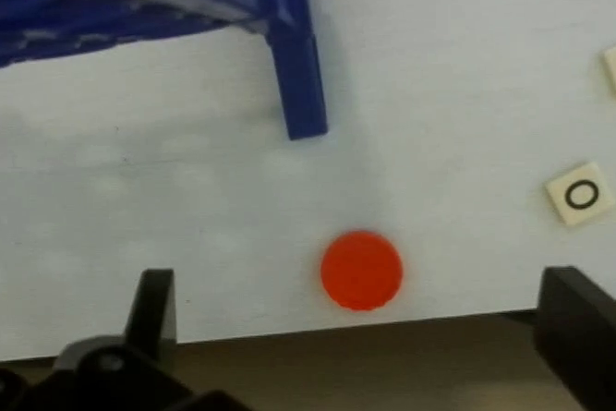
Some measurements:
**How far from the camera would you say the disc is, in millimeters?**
267 mm.

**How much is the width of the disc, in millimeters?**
32 mm.

